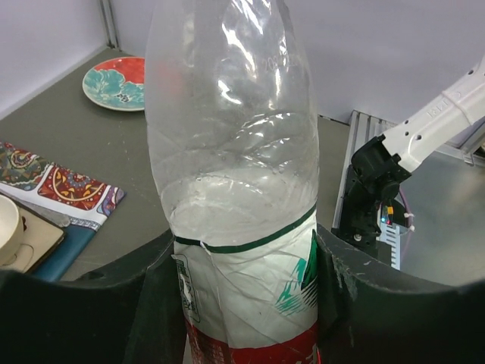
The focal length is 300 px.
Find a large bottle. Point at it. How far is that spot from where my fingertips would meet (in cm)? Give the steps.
Where the fingertips would meet: pixel (248, 220), depth ~ 14.9 cm
Large bottle: pixel (231, 115), depth ~ 8.3 cm
Ahead = object depth - fingertip depth = 8.3 - 14.9 = -6.6 cm
Right of the fingertips ~ -0.5 cm
Down from the fingertips ~ -3.8 cm
Total distance = sqrt(ahead**2 + right**2 + down**2) = sqrt((-6.6)**2 + (-0.5)**2 + (-3.8)**2) = 7.6 cm
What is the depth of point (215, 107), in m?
0.082
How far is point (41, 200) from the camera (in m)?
0.500
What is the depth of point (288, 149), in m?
0.091
